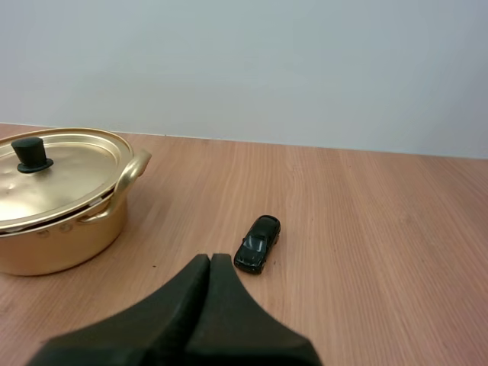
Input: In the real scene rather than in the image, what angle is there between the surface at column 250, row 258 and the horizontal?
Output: 13°.
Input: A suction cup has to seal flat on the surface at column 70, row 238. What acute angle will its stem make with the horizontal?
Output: 12°.
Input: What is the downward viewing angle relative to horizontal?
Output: 34°.
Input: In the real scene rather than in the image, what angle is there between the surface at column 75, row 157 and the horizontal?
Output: 12°.
